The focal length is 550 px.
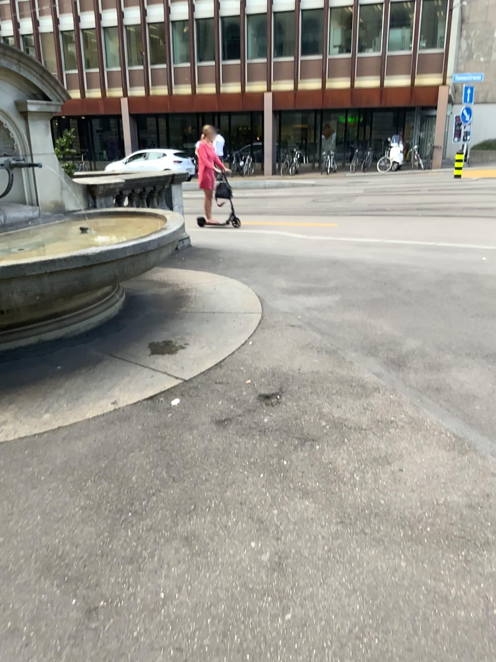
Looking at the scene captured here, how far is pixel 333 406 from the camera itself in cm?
327

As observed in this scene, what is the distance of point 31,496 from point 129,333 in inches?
82.0

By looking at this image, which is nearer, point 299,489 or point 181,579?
point 181,579

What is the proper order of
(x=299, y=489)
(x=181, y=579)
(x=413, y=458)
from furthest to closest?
(x=413, y=458), (x=299, y=489), (x=181, y=579)

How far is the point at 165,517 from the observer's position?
233cm

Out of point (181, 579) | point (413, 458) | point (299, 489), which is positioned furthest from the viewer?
point (413, 458)

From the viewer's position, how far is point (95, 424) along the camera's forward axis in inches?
121

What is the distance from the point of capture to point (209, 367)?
3818 mm

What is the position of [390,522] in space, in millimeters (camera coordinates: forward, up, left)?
(2264, -812, -586)

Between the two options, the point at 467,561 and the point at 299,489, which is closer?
the point at 467,561

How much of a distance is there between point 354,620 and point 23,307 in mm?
2995

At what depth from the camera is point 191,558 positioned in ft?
6.87

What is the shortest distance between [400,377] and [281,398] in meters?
0.84

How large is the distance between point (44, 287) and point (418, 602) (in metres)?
2.84

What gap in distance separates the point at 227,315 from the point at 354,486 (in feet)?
8.44

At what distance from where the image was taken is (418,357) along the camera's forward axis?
156 inches

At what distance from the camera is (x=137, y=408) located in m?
3.26

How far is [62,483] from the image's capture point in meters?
2.55

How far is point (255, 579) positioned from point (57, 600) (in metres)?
0.69

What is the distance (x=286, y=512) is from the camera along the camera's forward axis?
234cm

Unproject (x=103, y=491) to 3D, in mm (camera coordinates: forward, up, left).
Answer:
(2494, -755, 647)

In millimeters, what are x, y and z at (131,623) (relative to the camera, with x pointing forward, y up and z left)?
(1810, -979, 377)

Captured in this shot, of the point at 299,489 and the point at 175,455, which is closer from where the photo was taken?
the point at 299,489
